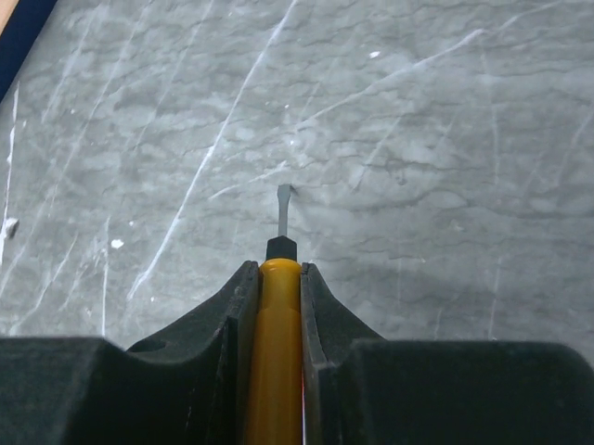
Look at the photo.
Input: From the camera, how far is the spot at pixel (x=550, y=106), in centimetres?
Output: 17.1 cm
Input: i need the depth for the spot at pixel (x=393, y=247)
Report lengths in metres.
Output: 0.191 m
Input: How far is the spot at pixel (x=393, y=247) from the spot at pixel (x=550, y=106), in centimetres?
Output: 9.0 cm
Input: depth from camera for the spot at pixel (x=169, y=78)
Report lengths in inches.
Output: 8.5 in
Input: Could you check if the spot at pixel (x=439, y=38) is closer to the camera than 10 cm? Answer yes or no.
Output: No
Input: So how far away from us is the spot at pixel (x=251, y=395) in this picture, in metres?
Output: 0.098 m
